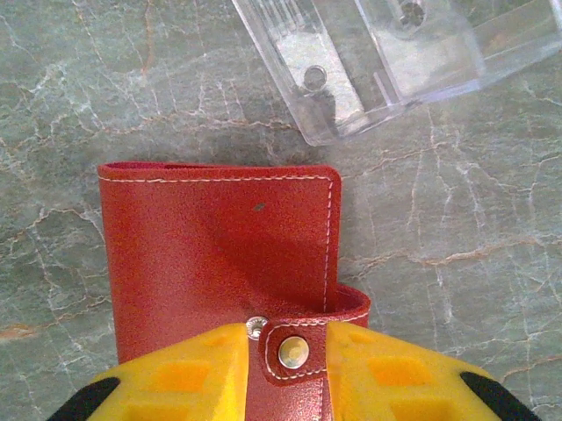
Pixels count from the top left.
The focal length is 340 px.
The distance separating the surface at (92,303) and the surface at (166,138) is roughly 7.0 cm.
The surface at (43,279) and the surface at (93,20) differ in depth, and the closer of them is the surface at (93,20).
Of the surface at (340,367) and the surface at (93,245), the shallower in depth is the surface at (340,367).
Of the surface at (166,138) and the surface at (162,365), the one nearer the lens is the surface at (162,365).
